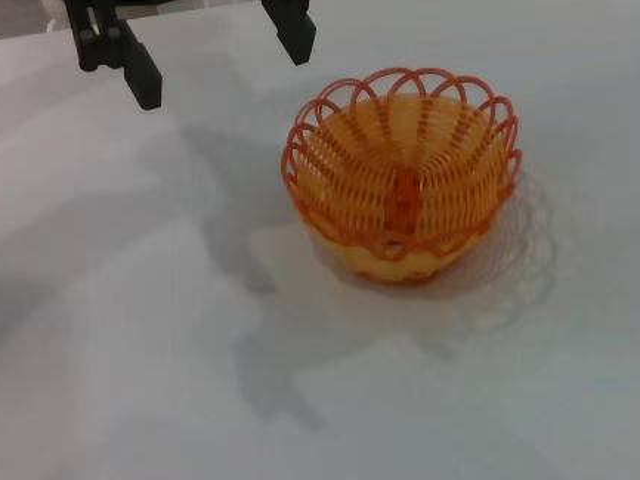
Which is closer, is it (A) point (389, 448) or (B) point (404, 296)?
(A) point (389, 448)

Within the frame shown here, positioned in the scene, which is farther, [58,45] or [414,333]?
[58,45]

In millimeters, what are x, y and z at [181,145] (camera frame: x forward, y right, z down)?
(588, -90, -61)

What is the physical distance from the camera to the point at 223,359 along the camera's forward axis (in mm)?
416

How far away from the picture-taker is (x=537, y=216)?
0.488m

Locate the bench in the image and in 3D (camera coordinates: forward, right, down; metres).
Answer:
(361,429), at (0.372, 0.017, 0.080)

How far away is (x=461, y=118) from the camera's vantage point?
0.486m

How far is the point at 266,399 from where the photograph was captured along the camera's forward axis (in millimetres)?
392

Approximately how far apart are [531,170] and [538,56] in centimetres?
15.9

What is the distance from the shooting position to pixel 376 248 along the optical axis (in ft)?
1.389

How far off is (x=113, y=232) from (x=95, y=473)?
177 millimetres

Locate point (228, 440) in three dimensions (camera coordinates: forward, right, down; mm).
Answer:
(374, -38, 84)

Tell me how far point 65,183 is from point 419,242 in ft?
0.824

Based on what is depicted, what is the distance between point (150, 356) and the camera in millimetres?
423

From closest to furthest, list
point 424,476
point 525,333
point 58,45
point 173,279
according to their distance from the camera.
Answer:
1. point 424,476
2. point 525,333
3. point 173,279
4. point 58,45

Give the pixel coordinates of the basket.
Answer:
(402, 176)

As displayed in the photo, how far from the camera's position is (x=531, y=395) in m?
0.379

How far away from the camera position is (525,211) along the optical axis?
0.493m

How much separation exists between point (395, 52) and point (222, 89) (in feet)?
0.439
